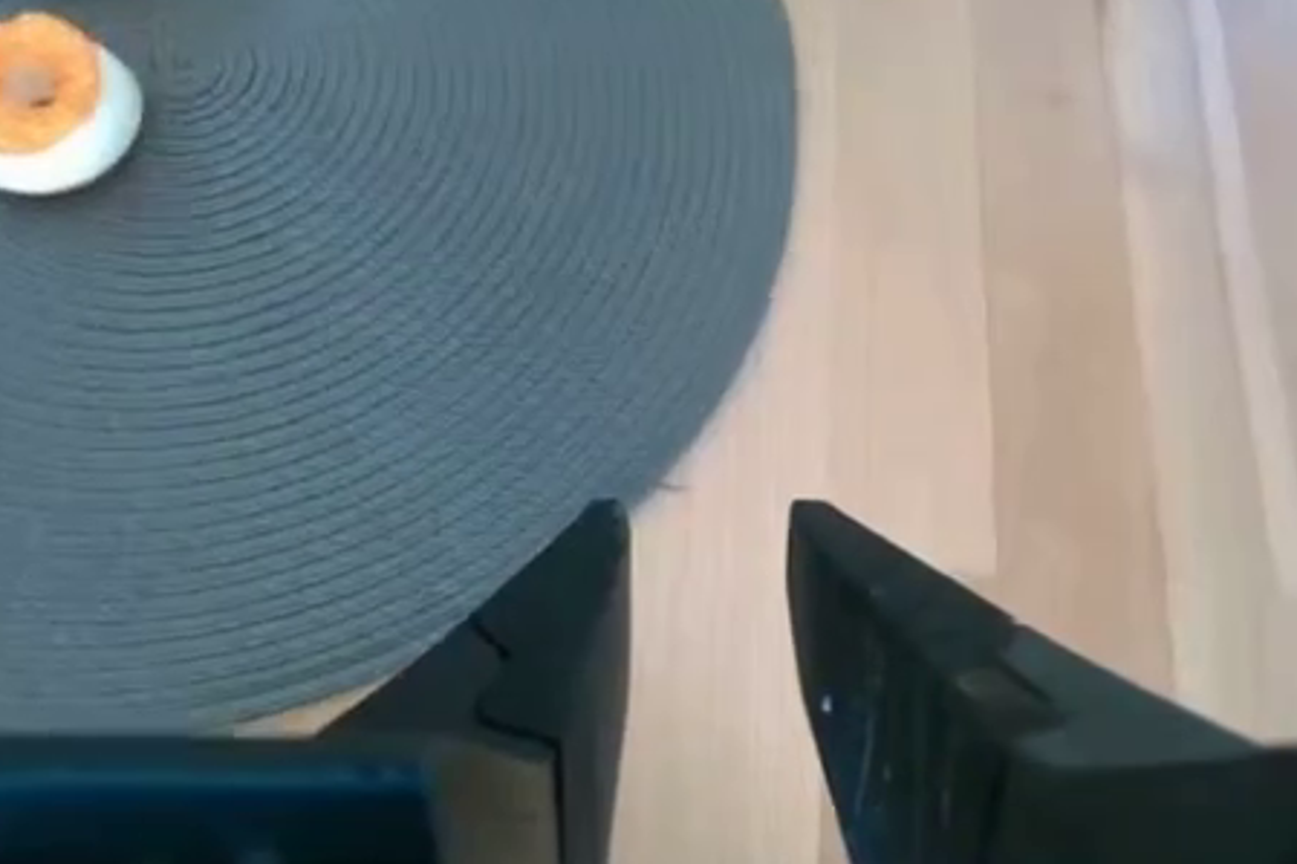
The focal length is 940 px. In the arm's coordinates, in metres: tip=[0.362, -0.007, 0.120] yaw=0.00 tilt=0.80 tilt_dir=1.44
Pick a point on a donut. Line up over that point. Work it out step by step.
Donut: pixel (30, 88)
Going straight down, the gripper lands at: (577, 705)
Gap right in the image ≈ -0.147 m
Gap up in the image ≈ 0.146 m
Image right, in the arm's axes = (cos(yaw), sin(yaw)) = (cos(0.00), sin(0.00)) = (1.000, 0.000)
Image up, in the arm's axes = (-sin(yaw), cos(yaw)) = (0.000, 1.000)
Move = gap right × image right + gap up × image up = -0.147 × (1.000, 0.000) + 0.146 × (0.000, 1.000) = (-0.147, 0.146) m
New position = tip + move = (0.362, -0.007) + (-0.147, 0.146) = (0.215, 0.139) m
Length of the move = √((-0.147)² + 0.146²) = 0.207 m
Lined up to begin with (within 0.02 m)? 0.207 ≥ 0.02, so no
